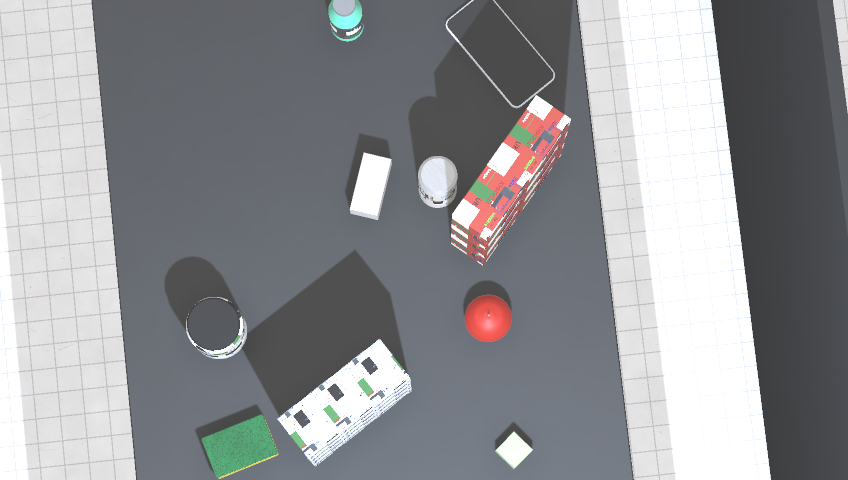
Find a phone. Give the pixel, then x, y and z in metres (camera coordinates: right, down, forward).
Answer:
(500, 51), at (0.107, -0.265, 3.766)

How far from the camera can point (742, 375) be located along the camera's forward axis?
4.38m

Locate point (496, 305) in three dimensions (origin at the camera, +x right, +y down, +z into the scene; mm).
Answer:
(99, 90, 3670)

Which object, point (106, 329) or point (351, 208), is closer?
point (351, 208)

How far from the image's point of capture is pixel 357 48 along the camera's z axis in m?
3.77

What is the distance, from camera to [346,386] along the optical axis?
3.48 metres

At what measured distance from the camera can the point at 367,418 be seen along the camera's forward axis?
3592mm

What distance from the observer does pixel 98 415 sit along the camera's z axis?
4.38 meters

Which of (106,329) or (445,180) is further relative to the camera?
(106,329)

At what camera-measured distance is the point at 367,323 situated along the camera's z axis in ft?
12.22

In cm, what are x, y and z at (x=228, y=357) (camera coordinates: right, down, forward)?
(-27.1, 16.3, 371.2)

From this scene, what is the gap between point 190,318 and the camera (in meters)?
3.61

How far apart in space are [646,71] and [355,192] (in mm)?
903

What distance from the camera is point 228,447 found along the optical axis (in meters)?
3.67

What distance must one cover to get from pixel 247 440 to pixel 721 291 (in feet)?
3.44

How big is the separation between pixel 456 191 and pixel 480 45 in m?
0.21

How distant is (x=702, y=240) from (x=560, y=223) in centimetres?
72.0

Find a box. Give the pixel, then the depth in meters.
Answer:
(346, 402), 3.480 meters
